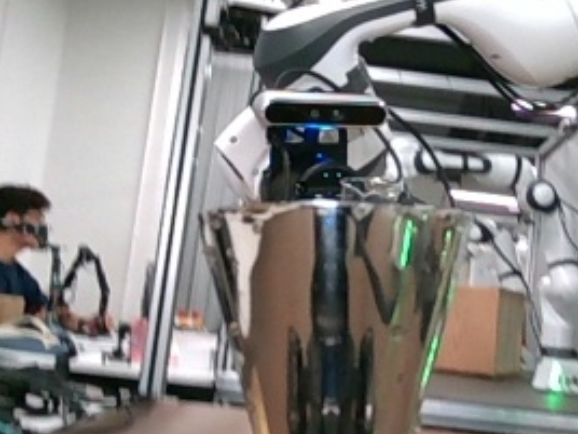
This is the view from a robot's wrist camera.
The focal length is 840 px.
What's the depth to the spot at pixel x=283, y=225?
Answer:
Roughly 10.9 cm.
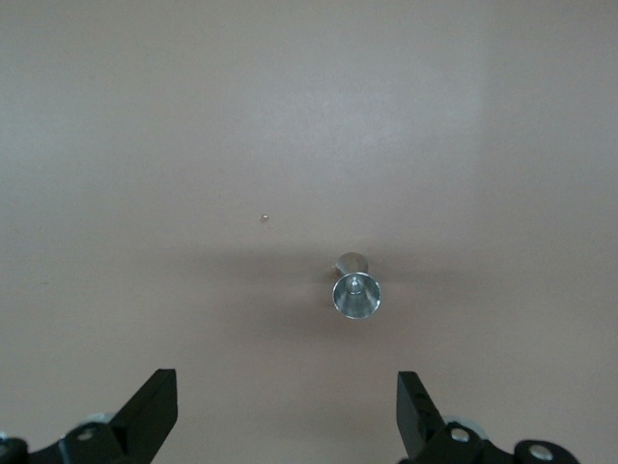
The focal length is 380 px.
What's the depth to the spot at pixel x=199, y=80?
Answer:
Roughly 45.4 cm.
